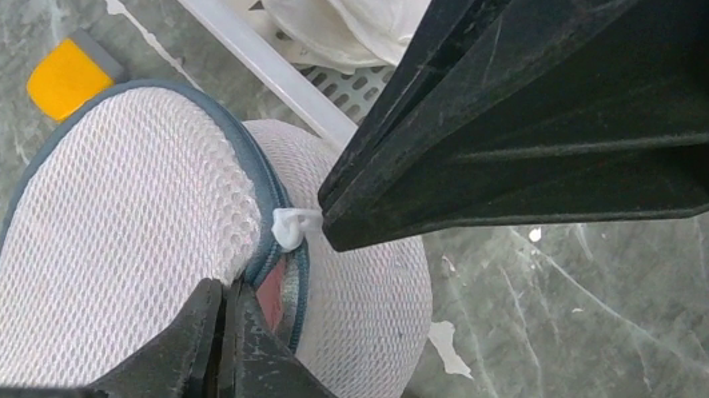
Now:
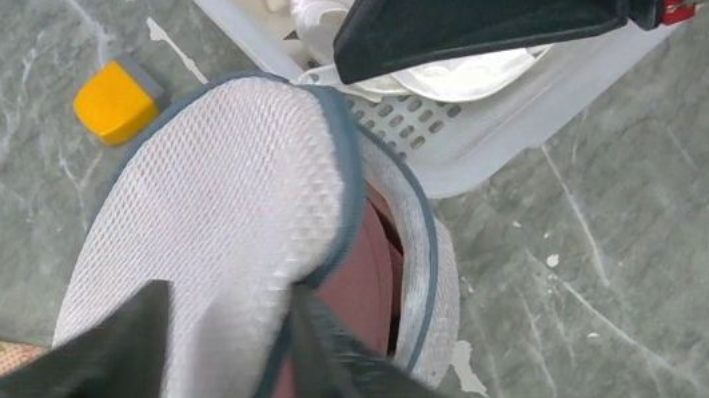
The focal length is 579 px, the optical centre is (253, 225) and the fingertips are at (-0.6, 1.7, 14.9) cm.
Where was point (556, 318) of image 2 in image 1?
[539, 294]
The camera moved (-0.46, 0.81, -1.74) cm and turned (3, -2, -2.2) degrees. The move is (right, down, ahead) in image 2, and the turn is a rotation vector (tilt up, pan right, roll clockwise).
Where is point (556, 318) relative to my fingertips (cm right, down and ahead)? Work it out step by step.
Same point in image 1: (539, 294)
Lens distortion: small
Without the rotation = (539, 294) rotated by (-3, 2, 2.2) degrees = (564, 338)
Shift in y = 338 − 318 = 20 px
Pixels from centre = 338 − 225 = 113 px
Depth = (focal length × move down − pixels from centre × move ahead) ÷ shift = (579 × 0.81 − 113 × (-1.74)) ÷ 20 = (468.99 − (-196.62)) ÷ 20 = 665.61 ÷ 20 = 33.3 cm
Right of the camera ≈ 17.6 cm
Down from the camera ≈ 5.4 cm
Offset = (right, down, depth) − fingertips = (17.6, 5.4, 33.3) − (-0.6, 1.7, 14.9) = (18.2, 3.7, 18.4) cm
Would the fingertips close on that exact spot? no
